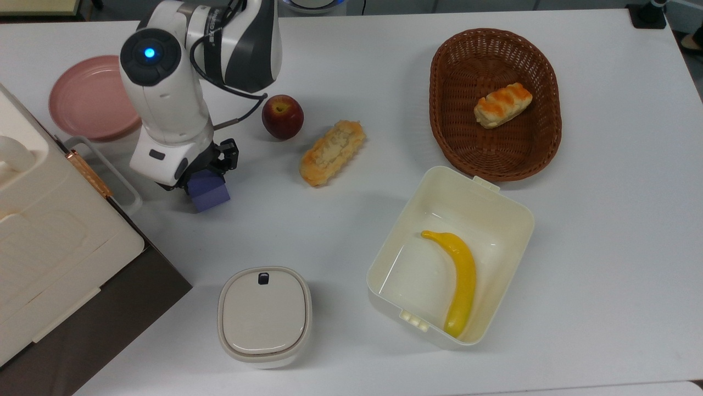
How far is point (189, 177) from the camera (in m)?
0.801
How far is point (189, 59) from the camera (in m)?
0.578
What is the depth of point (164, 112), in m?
0.589
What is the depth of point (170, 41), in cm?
55.9
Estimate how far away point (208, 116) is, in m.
0.679
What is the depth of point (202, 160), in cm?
73.4
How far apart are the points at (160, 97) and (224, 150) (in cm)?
23.8
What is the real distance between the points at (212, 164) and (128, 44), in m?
0.275
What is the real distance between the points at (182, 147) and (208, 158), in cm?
8.5
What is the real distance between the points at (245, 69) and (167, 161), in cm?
16.5
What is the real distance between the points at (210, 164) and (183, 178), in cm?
5.1
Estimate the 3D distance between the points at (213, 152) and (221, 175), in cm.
10.1
